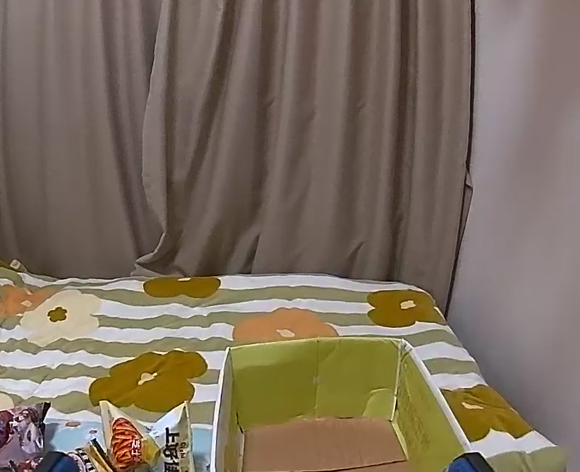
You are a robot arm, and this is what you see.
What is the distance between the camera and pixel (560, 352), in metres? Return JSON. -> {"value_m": 0.912}
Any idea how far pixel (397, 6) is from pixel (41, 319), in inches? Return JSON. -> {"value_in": 63.5}
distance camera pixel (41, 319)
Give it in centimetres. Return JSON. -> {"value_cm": 119.4}
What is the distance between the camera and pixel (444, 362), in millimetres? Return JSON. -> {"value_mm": 1041}
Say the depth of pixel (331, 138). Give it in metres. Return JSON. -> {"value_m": 1.537}
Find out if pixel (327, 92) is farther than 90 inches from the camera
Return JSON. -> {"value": false}
